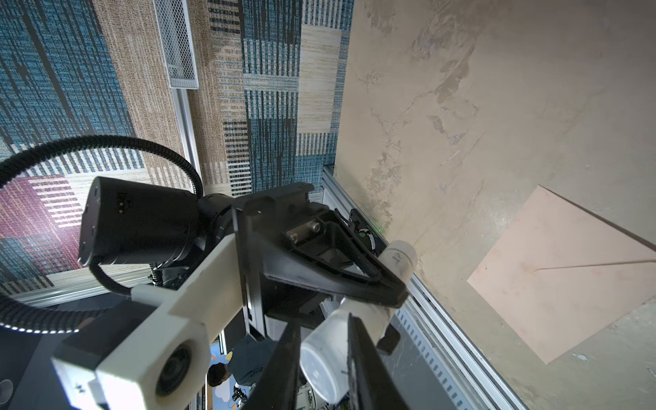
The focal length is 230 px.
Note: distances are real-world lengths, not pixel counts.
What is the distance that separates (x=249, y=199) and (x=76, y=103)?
1.960 feet

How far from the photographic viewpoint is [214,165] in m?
0.649

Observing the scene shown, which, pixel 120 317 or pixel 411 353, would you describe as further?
pixel 411 353

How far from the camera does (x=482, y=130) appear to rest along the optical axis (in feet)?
0.979

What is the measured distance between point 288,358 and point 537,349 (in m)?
0.354

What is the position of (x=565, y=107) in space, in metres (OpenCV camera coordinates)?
(0.235, -0.086, 0.224)

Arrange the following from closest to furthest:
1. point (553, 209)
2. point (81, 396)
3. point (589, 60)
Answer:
1. point (81, 396)
2. point (589, 60)
3. point (553, 209)

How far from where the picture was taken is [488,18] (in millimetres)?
275

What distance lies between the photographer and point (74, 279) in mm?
657

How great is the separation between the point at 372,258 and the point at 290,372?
0.274ft

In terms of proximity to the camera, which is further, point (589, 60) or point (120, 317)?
point (589, 60)

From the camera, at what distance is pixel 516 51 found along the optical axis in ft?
0.833

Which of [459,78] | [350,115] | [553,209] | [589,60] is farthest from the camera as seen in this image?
[350,115]

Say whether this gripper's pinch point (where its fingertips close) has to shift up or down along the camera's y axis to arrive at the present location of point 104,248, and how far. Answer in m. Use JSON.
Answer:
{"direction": "up", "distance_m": 0.023}

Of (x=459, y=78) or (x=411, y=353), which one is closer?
(x=459, y=78)

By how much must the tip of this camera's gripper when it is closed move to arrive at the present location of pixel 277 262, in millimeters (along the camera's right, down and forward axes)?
(-26, -18, 39)

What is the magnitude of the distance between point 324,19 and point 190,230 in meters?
0.597

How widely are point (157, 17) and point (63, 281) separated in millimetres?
711

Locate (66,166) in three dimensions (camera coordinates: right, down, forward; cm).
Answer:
(-58.0, -7.5, 51.9)

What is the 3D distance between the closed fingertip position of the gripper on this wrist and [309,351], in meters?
0.014

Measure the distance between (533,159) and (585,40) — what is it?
102 mm

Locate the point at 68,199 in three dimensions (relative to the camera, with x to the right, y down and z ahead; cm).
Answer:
(-61.2, -0.6, 55.2)

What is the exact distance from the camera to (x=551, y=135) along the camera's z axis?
0.777ft

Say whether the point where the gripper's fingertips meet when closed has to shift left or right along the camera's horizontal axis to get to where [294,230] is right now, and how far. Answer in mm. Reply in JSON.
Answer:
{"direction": "left", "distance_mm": 18}

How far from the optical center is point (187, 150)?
570mm

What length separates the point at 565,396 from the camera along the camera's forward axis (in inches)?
10.03

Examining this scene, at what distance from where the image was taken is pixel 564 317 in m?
0.245
